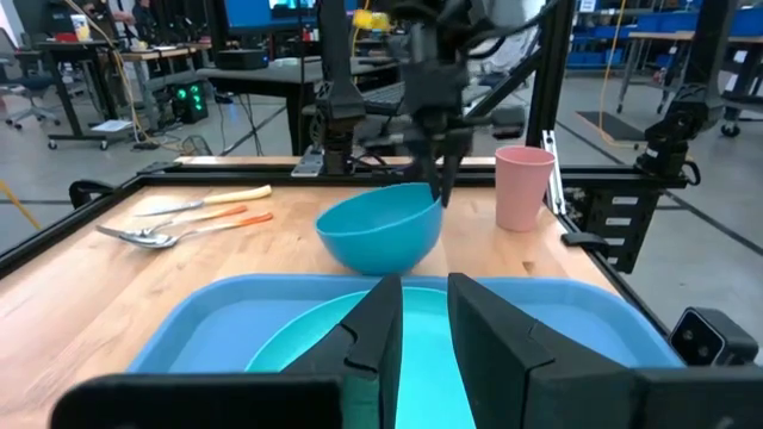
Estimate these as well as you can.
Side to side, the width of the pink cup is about 2.5 inches.
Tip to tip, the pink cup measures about 4.6 inches.
